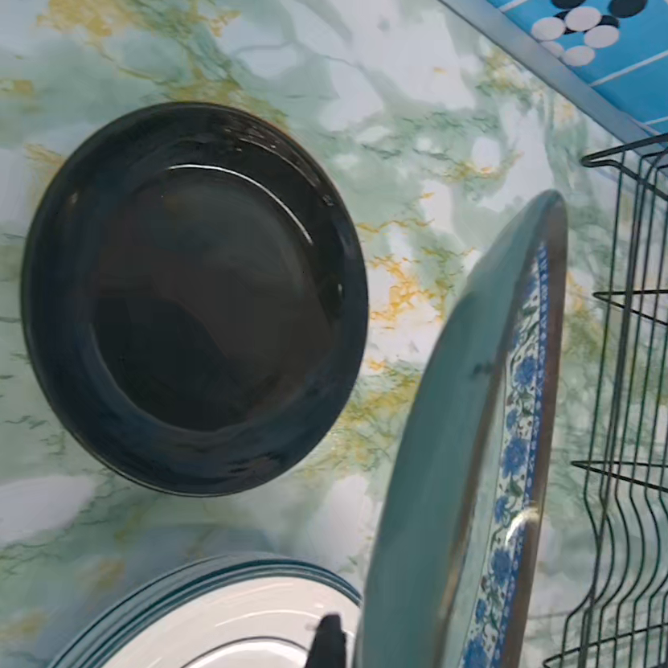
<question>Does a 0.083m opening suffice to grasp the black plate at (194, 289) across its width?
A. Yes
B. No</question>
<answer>B.</answer>
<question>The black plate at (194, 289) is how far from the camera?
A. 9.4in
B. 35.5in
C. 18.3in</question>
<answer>A.</answer>
